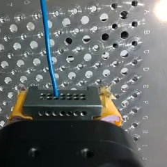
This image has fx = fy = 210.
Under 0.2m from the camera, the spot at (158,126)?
no

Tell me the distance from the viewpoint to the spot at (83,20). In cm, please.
about 24.8cm

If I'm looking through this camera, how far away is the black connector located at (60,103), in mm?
about 108mm

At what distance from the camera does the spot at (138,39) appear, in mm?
about 251mm

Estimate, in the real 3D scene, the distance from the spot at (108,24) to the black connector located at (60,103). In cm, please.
about 16.5cm

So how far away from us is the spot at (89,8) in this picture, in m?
about 0.243m

